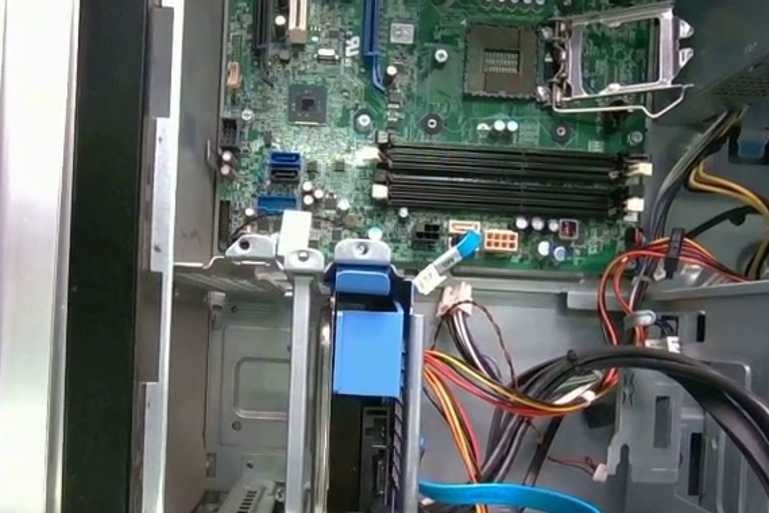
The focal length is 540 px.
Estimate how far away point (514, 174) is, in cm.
30.4
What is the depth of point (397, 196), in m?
0.30
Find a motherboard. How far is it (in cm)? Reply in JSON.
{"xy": [397, 120], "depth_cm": 30.8}
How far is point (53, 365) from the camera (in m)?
0.32
